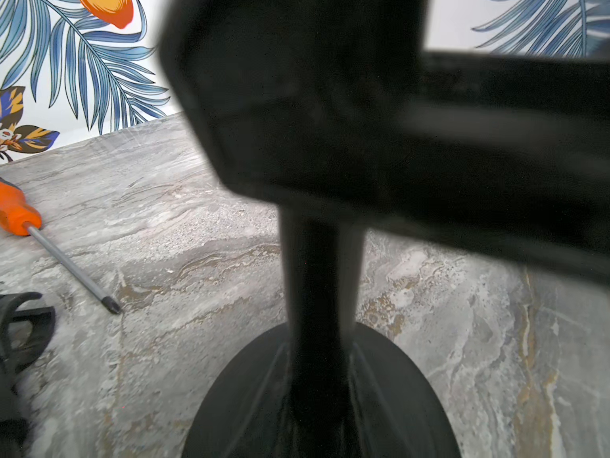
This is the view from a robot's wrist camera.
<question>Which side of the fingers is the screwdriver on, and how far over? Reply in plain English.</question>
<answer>In the left-right direction, the screwdriver is displaced from the claw by 257 millimetres to the left.</answer>
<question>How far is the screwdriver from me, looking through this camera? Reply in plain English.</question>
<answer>The distance between the lens and the screwdriver is 224 millimetres.</answer>
